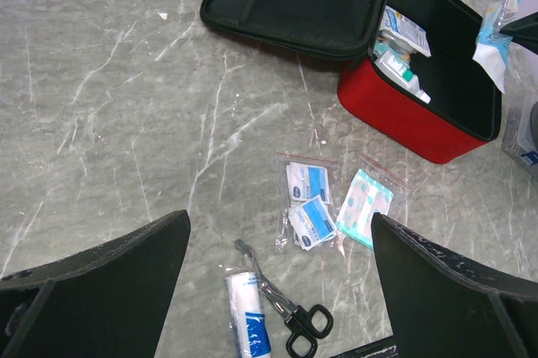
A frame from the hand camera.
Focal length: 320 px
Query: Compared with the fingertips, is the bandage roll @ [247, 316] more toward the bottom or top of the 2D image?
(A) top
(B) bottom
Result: (B) bottom
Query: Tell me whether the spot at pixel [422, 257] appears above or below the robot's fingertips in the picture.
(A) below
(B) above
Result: (A) below
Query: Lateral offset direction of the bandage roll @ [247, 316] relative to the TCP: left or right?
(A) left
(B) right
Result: (A) left
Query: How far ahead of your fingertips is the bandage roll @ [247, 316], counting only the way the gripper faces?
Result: 1.1 cm
